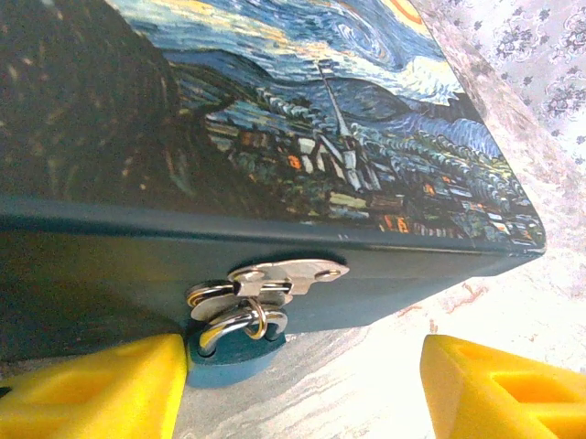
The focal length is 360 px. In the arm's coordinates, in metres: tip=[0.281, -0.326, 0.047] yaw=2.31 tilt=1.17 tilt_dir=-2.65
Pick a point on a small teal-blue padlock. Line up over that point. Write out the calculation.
Small teal-blue padlock: at (229, 351)
Where the gripper would land: (252, 380)
Error right in the image: about -0.018 m
Error up in the image: about 0.000 m
Image right, in the arm's axes = (cos(yaw), sin(yaw)) = (cos(2.31), sin(2.31)) = (-0.674, 0.739)
Image up, in the arm's axes = (-sin(yaw), cos(yaw)) = (-0.739, -0.674)
Move = error right * image right + error up * image up = -0.018 * (-0.674, 0.739) + 0.000 * (-0.739, -0.674) = (0.012, -0.013) m
Goal = tip + move = (0.281, -0.326) + (0.012, -0.013) = (0.293, -0.339) m
Distance to move = sqrt(0.012^2 + (-0.013)^2) = 0.018 m
Lined up already (within 0.02 m)? 0.018 < 0.02, so yes
